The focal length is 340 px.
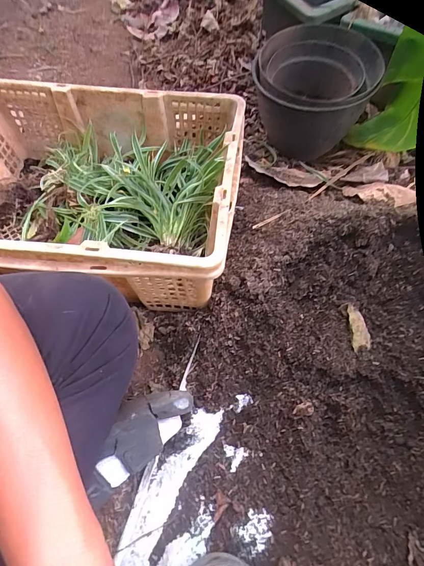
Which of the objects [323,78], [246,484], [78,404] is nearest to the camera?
[78,404]

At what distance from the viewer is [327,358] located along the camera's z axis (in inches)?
18.04

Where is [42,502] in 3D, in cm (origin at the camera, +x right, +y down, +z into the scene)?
(-11.5, 14.9, 22.8)

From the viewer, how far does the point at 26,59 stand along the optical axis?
0.887 m

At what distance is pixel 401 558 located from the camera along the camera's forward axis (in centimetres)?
39.0

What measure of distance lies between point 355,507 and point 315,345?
20.3 centimetres

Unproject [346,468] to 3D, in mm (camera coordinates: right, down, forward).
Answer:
(175, 241, 437)

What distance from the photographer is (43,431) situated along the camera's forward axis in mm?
251

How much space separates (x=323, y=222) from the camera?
20.08 inches

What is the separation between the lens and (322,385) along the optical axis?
47.1 cm

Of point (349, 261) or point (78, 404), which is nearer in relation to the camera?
point (78, 404)

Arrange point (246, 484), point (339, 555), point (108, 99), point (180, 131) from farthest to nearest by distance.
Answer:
point (180, 131), point (108, 99), point (246, 484), point (339, 555)

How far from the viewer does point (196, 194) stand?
536mm

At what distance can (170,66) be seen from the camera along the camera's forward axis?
2.812ft

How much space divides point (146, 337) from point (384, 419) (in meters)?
0.367

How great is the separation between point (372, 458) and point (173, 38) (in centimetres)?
107.6

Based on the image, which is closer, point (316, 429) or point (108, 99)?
point (316, 429)

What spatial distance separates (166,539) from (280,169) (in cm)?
65.6

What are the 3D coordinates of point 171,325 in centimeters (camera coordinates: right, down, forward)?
(-6.6, 6.9, 55.2)

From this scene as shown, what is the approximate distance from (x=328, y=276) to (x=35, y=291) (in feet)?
1.249

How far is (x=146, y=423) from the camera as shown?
40.1cm

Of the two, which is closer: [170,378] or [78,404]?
[78,404]

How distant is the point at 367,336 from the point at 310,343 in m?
0.083
